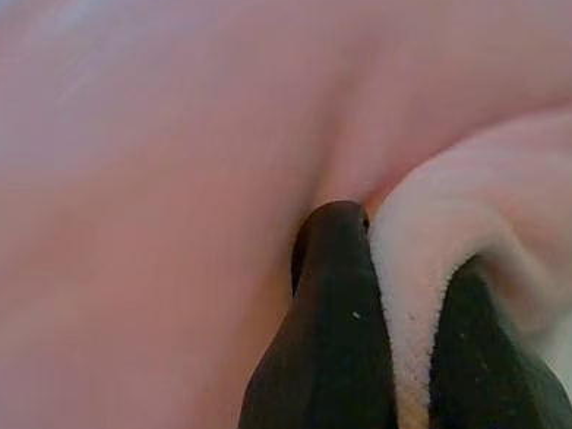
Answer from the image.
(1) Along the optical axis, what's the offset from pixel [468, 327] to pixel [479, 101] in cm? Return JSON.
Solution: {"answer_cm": 5.8}
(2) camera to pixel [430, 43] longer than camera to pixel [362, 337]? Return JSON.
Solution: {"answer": true}
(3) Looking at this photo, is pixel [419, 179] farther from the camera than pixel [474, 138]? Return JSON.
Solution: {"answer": false}
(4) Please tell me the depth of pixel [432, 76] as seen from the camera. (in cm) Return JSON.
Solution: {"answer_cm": 12.0}
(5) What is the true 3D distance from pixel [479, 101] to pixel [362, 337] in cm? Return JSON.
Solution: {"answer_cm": 8.0}
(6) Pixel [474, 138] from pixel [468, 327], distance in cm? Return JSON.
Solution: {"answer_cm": 6.3}
